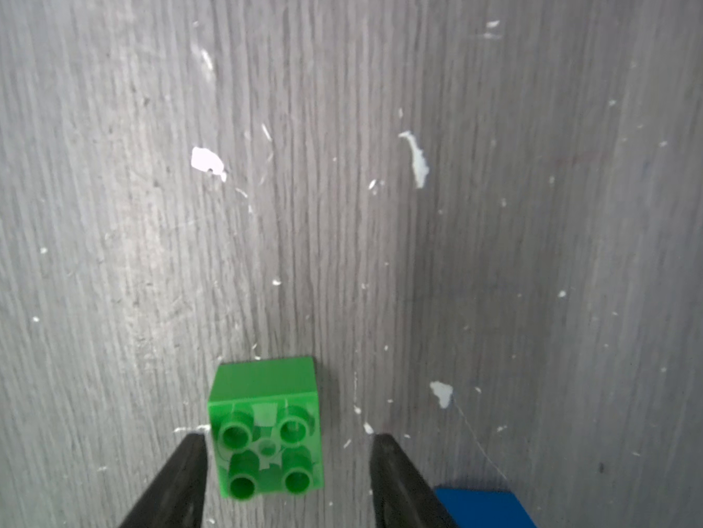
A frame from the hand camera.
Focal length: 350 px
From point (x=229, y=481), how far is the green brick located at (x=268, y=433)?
My estimate is 15 mm.
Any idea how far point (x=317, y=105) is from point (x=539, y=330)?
Around 100 mm.
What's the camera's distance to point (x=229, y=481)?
I'd estimate 94 mm.
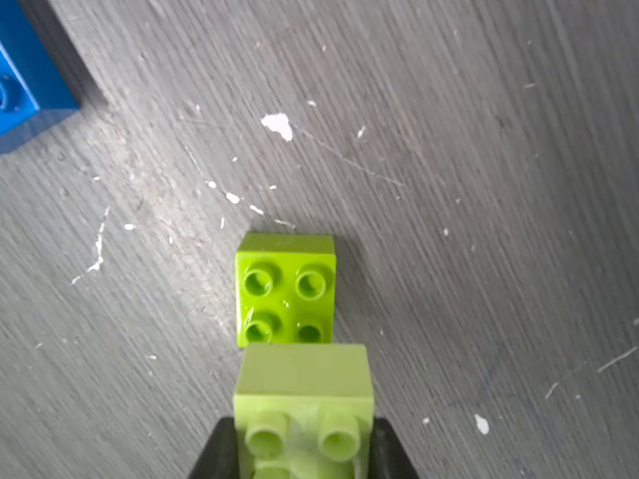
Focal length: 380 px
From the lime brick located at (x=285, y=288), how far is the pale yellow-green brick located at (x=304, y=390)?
My estimate is 38 mm.
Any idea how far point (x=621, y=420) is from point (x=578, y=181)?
Around 97 mm.
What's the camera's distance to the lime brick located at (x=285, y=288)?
I'd estimate 120 mm.
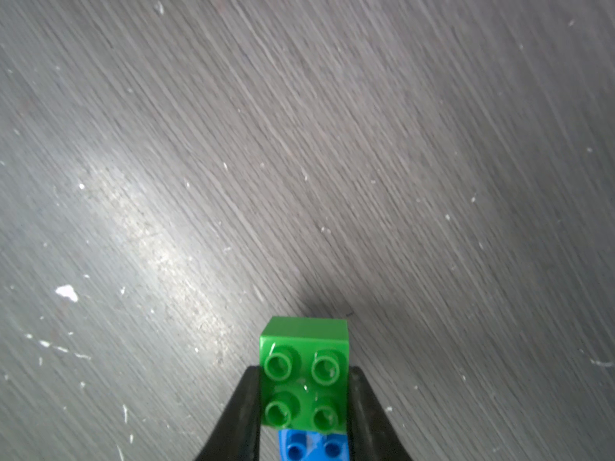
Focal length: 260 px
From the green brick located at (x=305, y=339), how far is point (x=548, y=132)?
My estimate is 142 mm.
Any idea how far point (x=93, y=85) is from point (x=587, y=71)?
Around 227 mm.
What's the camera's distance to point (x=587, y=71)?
I'd estimate 117 mm.
